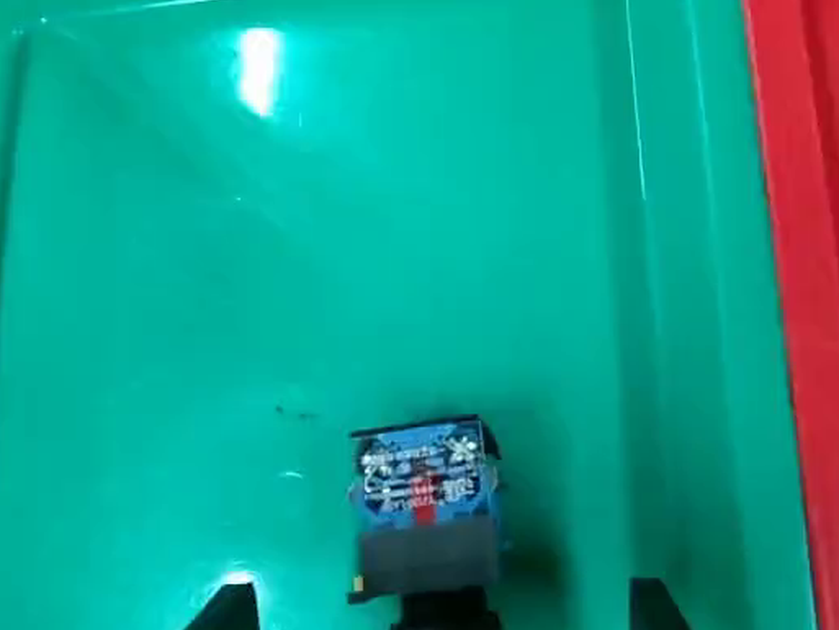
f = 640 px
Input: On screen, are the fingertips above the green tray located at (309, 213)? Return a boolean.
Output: False
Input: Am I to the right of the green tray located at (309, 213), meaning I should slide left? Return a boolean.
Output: True
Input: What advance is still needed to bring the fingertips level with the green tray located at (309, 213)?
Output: 2 in
